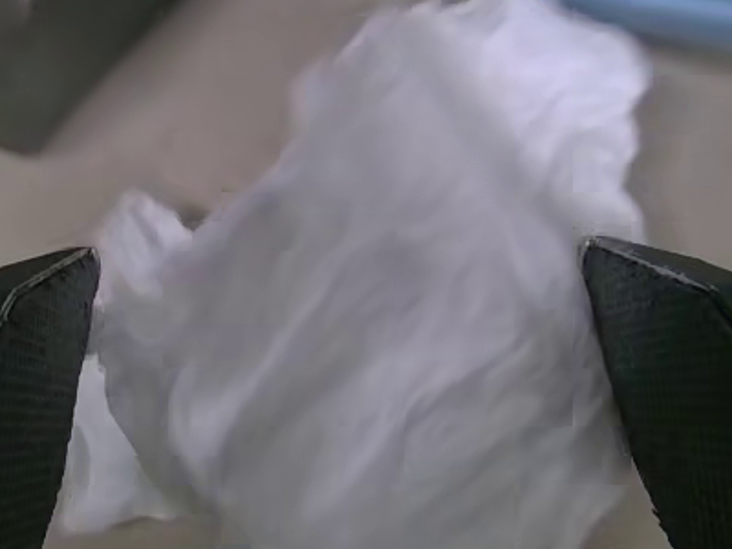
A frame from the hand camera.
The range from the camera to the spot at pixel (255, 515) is 8 cm.
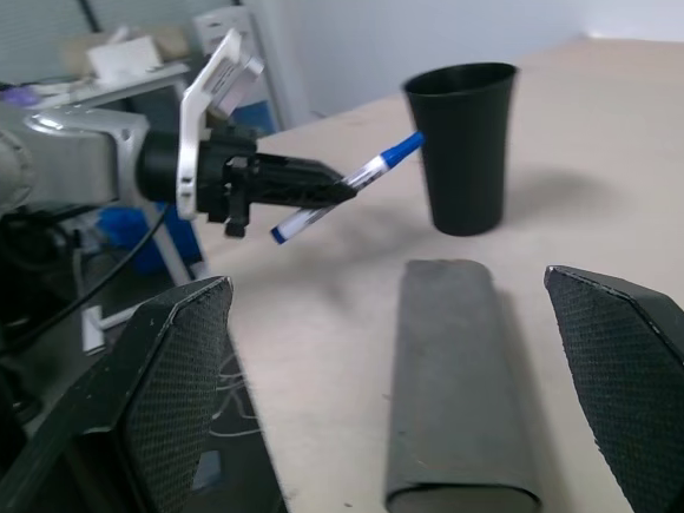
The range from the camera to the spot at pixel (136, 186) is 30 cm.
